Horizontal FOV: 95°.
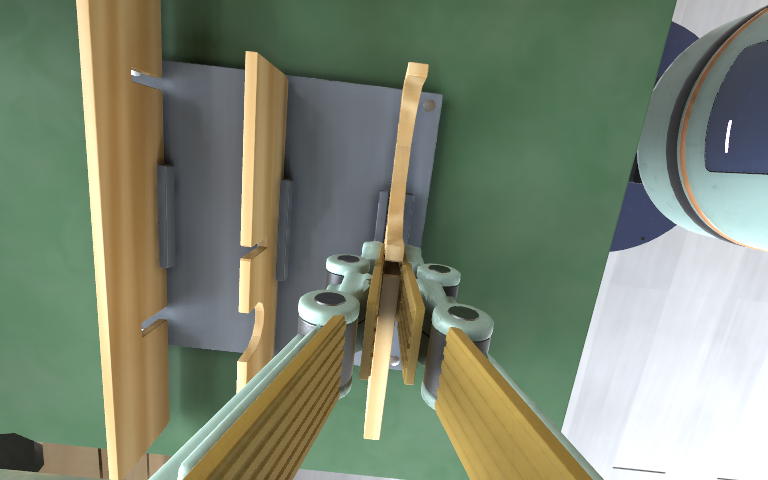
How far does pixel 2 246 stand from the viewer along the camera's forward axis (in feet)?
0.86

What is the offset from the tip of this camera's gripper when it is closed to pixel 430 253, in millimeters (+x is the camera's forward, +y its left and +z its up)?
(61, -31, 13)

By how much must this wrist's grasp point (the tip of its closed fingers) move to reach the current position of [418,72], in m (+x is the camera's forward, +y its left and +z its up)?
(-0.041, -0.012, 0.097)

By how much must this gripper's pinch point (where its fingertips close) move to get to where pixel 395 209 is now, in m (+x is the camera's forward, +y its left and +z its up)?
(0.014, -0.004, 0.041)

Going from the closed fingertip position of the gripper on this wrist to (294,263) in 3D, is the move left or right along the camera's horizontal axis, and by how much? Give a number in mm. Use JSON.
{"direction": "left", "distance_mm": 67}

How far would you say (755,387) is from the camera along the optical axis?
46.58 inches

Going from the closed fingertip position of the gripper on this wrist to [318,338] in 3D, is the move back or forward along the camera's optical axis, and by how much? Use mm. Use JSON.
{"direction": "back", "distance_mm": 100}

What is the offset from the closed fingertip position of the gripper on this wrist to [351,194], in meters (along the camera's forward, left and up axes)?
(0.044, 0.025, 0.054)

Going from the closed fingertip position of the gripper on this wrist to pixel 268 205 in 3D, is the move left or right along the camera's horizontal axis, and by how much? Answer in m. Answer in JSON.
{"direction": "left", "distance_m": 0.073}

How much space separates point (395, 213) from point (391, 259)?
4.3cm

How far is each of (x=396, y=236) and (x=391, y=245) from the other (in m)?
0.02

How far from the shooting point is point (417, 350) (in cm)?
13.1

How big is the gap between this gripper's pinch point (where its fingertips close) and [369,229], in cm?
5.9

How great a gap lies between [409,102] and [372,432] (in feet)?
0.60

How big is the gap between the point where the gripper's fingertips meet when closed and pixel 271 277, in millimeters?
88

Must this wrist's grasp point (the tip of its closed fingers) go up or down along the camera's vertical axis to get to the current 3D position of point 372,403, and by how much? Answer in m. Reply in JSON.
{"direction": "down", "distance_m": 0.067}

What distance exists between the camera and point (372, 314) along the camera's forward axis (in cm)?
12.8

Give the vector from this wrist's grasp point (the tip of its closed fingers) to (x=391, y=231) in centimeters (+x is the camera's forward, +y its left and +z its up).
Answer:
(0.1, -0.1, 2.8)

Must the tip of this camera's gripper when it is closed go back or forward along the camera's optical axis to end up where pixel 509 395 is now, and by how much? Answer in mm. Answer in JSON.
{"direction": "back", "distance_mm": 115}

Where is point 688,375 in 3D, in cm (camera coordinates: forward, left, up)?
(117.5, -100.4, -44.7)
